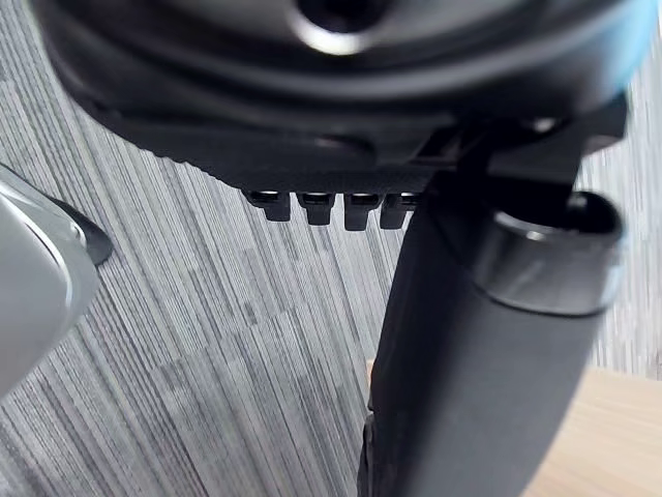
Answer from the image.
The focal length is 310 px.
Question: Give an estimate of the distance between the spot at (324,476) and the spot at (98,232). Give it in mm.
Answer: About 695 mm.

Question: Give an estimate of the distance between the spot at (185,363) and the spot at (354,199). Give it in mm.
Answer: About 564 mm.

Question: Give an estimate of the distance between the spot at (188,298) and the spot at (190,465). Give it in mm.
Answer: About 313 mm.

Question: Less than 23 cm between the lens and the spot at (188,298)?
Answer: No.

